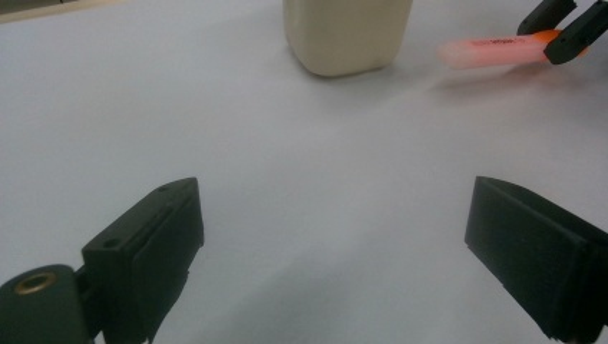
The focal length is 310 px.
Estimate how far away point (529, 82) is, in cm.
25.0
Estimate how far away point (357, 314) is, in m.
0.13
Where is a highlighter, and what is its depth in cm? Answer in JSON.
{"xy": [518, 49], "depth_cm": 22.1}
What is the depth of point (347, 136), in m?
0.20
